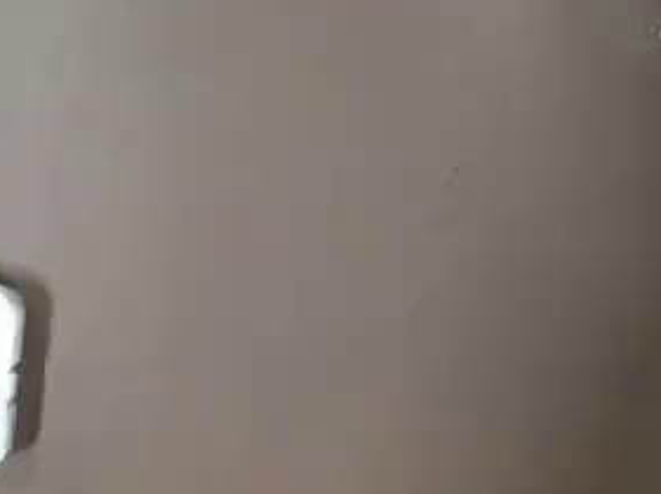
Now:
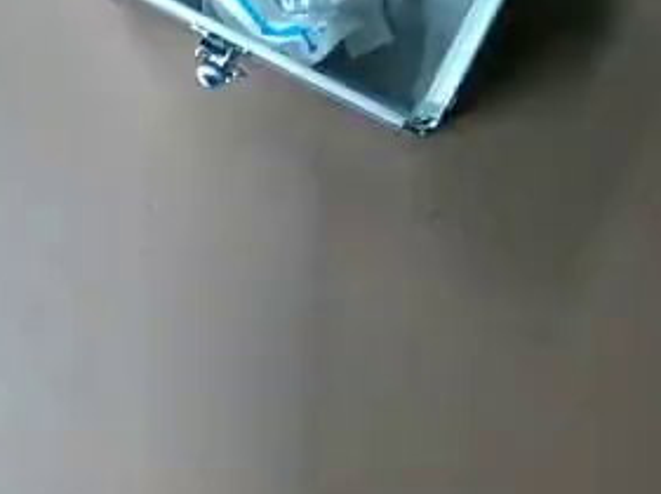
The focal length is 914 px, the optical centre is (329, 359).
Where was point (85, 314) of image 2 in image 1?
[331, 290]
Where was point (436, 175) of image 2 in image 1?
out of view
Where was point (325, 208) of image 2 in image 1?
out of view
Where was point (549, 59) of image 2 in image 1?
out of view
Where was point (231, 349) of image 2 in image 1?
[518, 378]
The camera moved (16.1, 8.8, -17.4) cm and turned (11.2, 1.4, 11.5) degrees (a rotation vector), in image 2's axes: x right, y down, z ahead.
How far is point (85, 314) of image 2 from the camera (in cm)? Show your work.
Match in image 1: (331, 290)
Lens distortion: small
With the camera's turn undone = (331, 290) rotated by (-11.2, -1.4, -11.5) degrees = (313, 471)
Disparity in x = 313 - 85 = 228 px
Pixels from centre = 313 - 329 = -16 px
Depth = (focal length · move right - pixels from centre · move ahead) / disparity = (914 · 16.1 - (-16) · (-17.4)) / 228 = (14715.4 - 278.4) / 228 = 14437 / 228 = 63.3 cm
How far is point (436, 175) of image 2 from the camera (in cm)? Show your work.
Match in image 1: out of view, so can't triangulate
Estimated depth ≈ 59.6 cm
